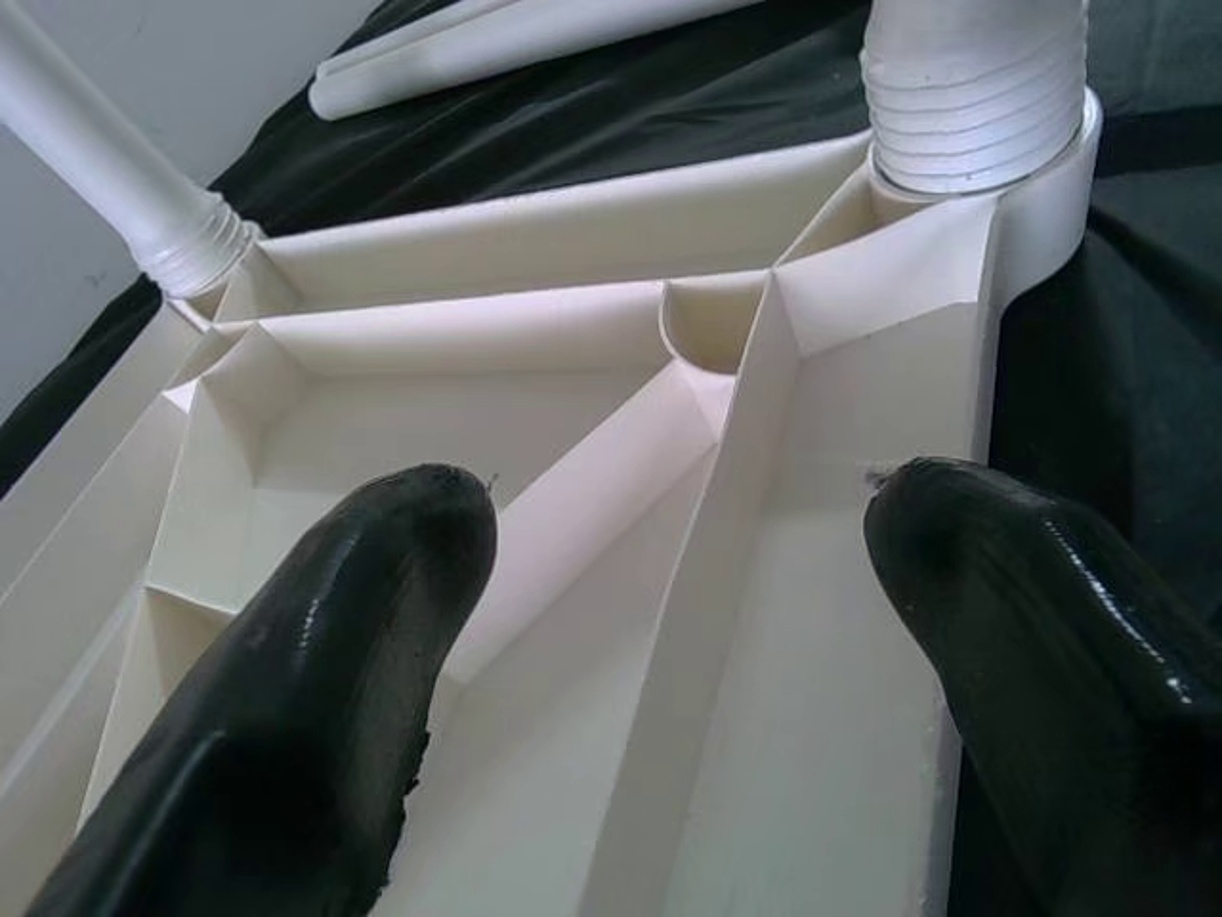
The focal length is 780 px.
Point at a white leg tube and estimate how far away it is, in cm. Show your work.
Pixel: (184, 237)
Opposite edges: (70, 184), (129, 121)
Apparent size = sqrt((129 - 70)^2 + (184 - 121)^2) = 86 px
Actual size: about 3.2 cm
Distance = focal length * actual size / apparent size = 780 * 3.2 / 86 = 29.0 cm
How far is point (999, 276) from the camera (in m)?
0.18
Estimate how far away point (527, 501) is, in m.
0.18
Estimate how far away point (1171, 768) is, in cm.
5.7
